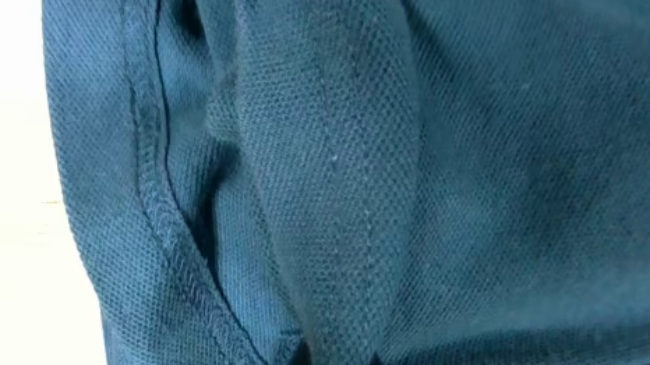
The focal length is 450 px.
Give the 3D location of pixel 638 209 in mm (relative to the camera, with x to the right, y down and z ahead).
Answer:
(85, 7, 119)

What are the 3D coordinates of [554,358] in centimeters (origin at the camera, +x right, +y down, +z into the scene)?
(6.9, 5.3, 13.1)

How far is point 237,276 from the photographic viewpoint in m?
0.11

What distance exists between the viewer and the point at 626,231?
0.12 metres

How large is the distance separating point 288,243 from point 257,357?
36 mm

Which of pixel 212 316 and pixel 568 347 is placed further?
pixel 568 347

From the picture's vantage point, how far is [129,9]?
0.11 m

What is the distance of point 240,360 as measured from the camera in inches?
4.27

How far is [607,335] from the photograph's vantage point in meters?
0.13

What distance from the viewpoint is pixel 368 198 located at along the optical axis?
0.289 ft

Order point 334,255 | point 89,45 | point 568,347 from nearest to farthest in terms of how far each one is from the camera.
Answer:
point 334,255 < point 89,45 < point 568,347

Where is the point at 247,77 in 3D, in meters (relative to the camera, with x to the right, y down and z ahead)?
(-0.016, -0.021, 0.093)

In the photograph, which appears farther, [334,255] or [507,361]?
[507,361]

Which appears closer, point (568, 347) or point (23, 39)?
point (23, 39)

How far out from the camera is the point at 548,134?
11.7 centimetres

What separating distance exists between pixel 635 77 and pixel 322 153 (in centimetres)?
9.2

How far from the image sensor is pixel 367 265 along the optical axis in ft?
0.29

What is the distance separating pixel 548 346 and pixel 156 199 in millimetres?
118

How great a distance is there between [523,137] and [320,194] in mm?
62

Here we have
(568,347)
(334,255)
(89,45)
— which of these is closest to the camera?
(334,255)

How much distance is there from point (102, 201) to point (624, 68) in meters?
0.14

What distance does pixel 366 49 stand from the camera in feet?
0.29

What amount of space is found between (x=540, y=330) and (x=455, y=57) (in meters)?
0.08
